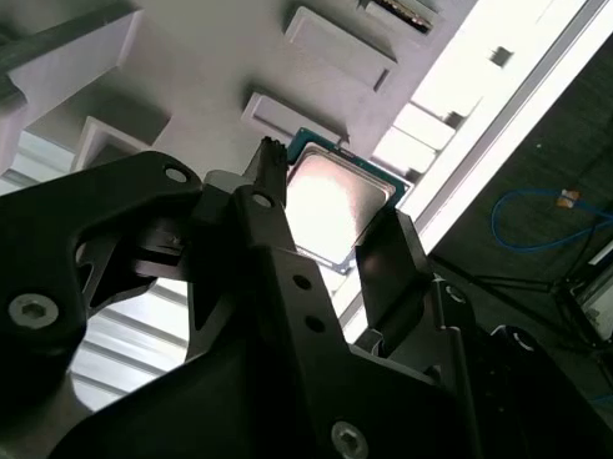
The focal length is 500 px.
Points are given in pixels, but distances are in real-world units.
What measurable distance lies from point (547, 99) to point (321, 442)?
0.265m

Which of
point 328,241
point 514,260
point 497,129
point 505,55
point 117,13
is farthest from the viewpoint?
point 514,260

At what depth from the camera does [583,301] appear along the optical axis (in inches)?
50.04

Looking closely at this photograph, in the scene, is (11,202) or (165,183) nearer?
(11,202)

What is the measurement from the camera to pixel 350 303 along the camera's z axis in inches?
13.85

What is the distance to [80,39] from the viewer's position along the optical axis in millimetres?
188

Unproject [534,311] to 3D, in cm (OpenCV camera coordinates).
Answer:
(64.0, 22.9, 139.3)

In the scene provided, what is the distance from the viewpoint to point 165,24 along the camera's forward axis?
9.77 inches

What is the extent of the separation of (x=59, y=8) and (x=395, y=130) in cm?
18.8

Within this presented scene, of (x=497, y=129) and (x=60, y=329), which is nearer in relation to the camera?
(x=60, y=329)

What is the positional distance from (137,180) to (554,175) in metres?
1.301

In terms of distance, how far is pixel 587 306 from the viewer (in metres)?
1.265

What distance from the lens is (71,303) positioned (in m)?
0.072

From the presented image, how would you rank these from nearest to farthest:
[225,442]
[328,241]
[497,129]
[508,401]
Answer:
[225,442], [508,401], [328,241], [497,129]

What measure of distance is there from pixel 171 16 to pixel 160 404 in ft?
0.746

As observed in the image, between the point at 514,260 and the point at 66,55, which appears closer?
the point at 66,55

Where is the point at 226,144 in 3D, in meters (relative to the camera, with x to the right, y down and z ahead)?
(-0.046, -0.049, 0.282)

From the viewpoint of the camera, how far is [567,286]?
125.6cm

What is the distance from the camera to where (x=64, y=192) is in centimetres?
9.2

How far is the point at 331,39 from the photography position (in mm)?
243

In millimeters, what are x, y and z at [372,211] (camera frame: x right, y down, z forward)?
(21, -6, 161)

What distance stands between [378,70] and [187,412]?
22.0 cm

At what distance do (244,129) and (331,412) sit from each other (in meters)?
0.226
